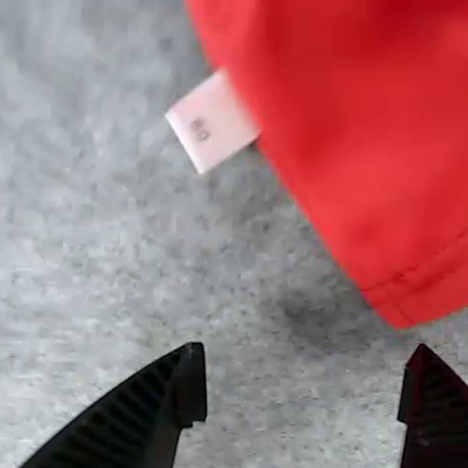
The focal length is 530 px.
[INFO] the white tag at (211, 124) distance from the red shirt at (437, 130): 0.053 meters
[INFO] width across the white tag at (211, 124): 0.016 meters
